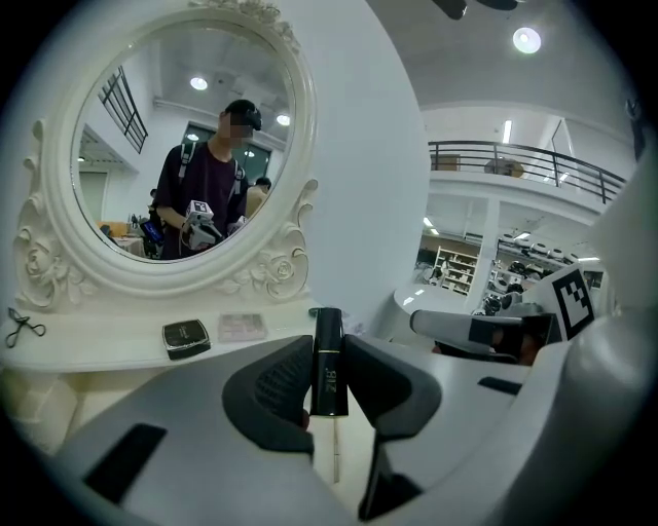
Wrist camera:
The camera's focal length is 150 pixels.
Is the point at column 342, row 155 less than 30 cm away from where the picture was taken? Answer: nope
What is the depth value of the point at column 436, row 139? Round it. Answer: The point at column 436, row 139 sits about 277 cm away.
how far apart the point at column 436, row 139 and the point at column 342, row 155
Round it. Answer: About 440 cm.
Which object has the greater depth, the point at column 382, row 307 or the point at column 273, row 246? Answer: I'd go with the point at column 382, row 307.
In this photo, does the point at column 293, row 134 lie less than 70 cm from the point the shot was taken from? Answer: yep
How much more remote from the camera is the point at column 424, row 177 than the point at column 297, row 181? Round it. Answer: It's 86 cm farther away.
